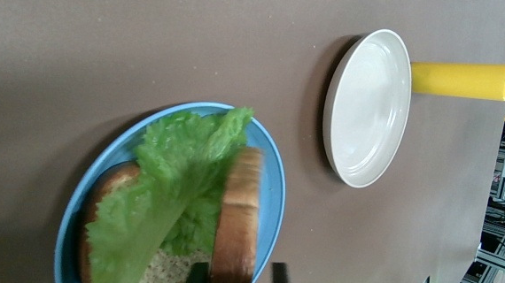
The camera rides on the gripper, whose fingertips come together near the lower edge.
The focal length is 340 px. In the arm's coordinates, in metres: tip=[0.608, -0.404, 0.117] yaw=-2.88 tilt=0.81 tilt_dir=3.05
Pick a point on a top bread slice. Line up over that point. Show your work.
Top bread slice: at (237, 228)
Going straight down, the gripper lands at: (165, 228)
Error right in the image ≈ 0.002 m
Error up in the image ≈ 0.027 m
Image right, in the arm's axes = (cos(yaw), sin(yaw)) = (cos(-2.88), sin(-2.88)) = (-0.966, -0.259)
Image up, in the arm's axes = (-sin(yaw), cos(yaw)) = (0.259, -0.966)
Move = error right × image right + error up × image up = 0.002 × (-0.966, -0.259) + 0.027 × (0.259, -0.966) = (0.005, -0.027) m
Target = tip + move = (0.608, -0.404) + (0.005, -0.027) = (0.613, -0.431) m
Length of the move = √(0.005² + (-0.027)²) = 0.027 m
Lined up to begin with (within 0.02 m)? 0.027 ≥ 0.02, so no
